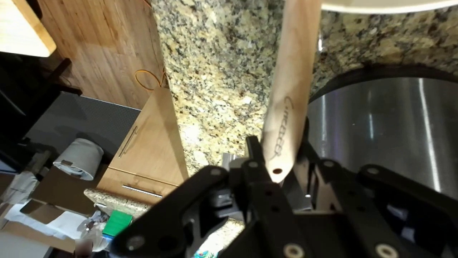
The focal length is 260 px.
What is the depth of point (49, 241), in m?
4.450
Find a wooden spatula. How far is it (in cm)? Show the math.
Position in the image: (288, 101)
Edge pixels: (272, 86), (309, 93)
Size in pixels = √((309 - 272)² + (93 - 86)²) = 38 px
True size ≈ 2.0 cm
Depth = focal length · true size / size in pixels = 260 · 2.0 / 38 = 13.7 cm
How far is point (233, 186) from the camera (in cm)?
11.9
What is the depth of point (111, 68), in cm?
186.5
